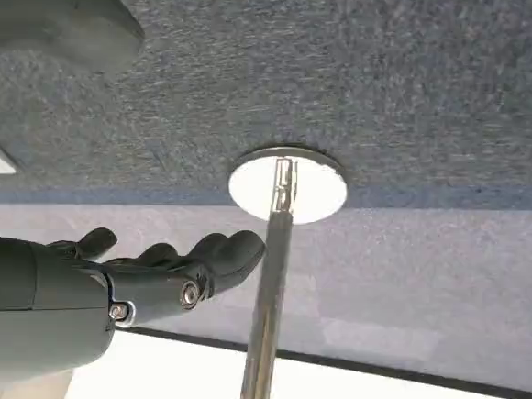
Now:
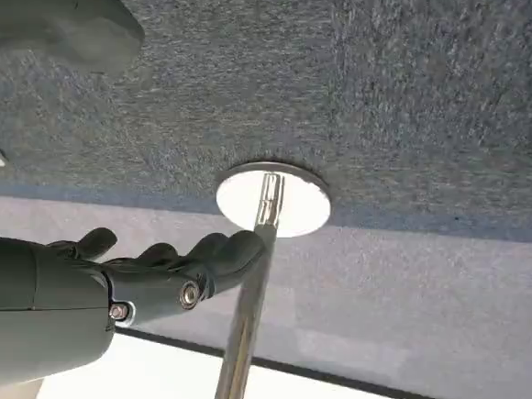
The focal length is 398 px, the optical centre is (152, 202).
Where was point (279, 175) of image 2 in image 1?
[291, 160]
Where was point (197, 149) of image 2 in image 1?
[206, 139]
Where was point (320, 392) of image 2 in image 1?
[349, 381]
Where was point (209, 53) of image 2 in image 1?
[211, 40]
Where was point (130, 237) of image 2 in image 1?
[144, 235]
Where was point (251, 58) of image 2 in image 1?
[254, 41]
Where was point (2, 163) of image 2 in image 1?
[13, 170]
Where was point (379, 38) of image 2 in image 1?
[385, 8]
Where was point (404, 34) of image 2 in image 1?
[410, 1]
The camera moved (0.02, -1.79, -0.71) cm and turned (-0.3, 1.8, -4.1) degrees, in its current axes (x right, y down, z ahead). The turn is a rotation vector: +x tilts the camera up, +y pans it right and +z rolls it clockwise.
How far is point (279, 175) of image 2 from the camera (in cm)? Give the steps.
Match in image 1: (291, 160)
Lens distortion: small
Corrected for the turn = (291, 160) rotated by (0.3, -1.8, 4.1) degrees = (280, 168)
Shift in y = 168 - 175 = -7 px, too small to triangulate
Depth ≈ 97.4 cm
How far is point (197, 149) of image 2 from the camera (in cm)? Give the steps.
Match in image 1: (206, 139)
Lens distortion: small
Corrected for the turn = (206, 139) rotated by (0.3, -1.8, 4.1) degrees = (198, 141)
Shift in y = 141 - 149 = -8 px, too small to triangulate
Depth ≈ 101.1 cm
